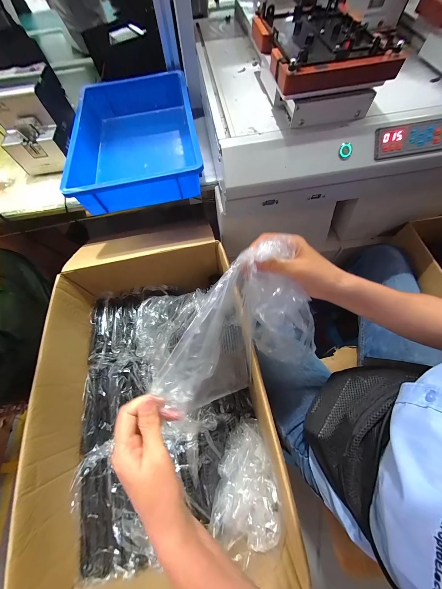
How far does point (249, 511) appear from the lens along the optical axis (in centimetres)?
35.6

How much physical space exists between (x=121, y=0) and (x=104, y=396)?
147.1 cm

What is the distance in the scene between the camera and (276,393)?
44.6cm

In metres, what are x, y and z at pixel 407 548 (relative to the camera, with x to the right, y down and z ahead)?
(0.145, 0.198, 0.157)

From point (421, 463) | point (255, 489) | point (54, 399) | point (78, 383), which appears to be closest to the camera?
point (421, 463)

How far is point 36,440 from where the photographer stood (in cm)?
36.1

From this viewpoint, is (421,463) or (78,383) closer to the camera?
(421,463)

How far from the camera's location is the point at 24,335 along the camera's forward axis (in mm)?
515

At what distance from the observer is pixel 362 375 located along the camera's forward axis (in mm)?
379

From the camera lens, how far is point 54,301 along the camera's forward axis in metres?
0.457

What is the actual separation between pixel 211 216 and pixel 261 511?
28.20 inches

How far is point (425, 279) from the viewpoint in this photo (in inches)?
20.19

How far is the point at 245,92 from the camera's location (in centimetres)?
40.5

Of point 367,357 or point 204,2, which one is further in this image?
point 204,2

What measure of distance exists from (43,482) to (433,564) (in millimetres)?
524

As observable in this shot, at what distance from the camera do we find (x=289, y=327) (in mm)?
290

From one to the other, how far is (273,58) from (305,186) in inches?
7.23

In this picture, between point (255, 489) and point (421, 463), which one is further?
point (255, 489)

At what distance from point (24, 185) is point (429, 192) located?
969mm

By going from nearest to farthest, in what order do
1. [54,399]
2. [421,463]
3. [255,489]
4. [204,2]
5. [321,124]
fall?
[421,463]
[321,124]
[255,489]
[54,399]
[204,2]

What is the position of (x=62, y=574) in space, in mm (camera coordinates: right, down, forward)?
(-277, 489, 351)

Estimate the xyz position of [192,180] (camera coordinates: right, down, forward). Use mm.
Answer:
(-60, -240, 422)

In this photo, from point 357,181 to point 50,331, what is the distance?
26.64 inches
